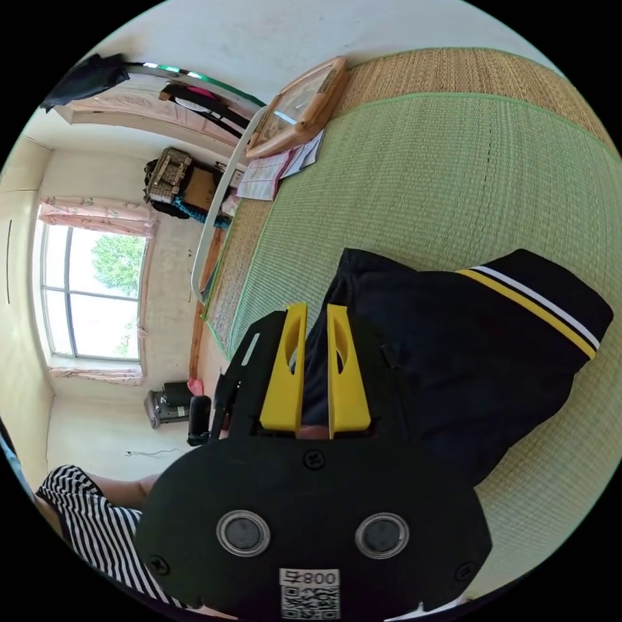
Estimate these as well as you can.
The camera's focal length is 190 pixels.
distance camera point (340, 145)
Measure in centimeters. No need to be exact. Leave out the unit.
Answer:
29
Camera distance of point (249, 173), in centimeters? No need to be exact. Leave out the unit.
Answer:
56
How far off is point (205, 359) from whoever took this picture, in centimeters? No need to be exact. Leave out the unit.
Answer:
261
